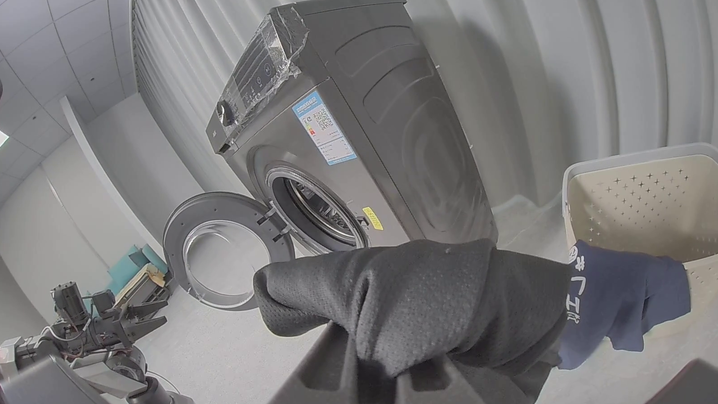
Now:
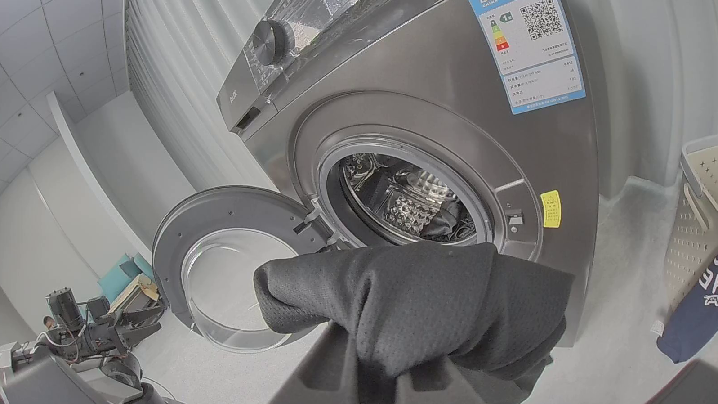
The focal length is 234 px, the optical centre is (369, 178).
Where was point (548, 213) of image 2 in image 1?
[372, 220]
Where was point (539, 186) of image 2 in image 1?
[359, 204]
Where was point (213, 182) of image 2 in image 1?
[216, 179]
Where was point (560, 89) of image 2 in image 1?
[344, 153]
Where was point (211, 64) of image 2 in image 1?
[208, 79]
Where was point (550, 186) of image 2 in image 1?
[364, 204]
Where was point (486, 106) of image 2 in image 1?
[318, 160]
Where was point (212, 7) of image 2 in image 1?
[207, 33]
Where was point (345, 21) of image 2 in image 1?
[253, 113]
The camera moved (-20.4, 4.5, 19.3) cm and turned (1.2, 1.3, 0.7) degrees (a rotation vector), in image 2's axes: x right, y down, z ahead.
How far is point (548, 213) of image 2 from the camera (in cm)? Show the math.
Same point in image 1: (372, 220)
Lens distortion: too large to triangulate
Depth ≈ 22.4 cm
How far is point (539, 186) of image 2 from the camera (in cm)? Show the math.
Same point in image 1: (359, 204)
Lens distortion: too large to triangulate
Depth ≈ 21.4 cm
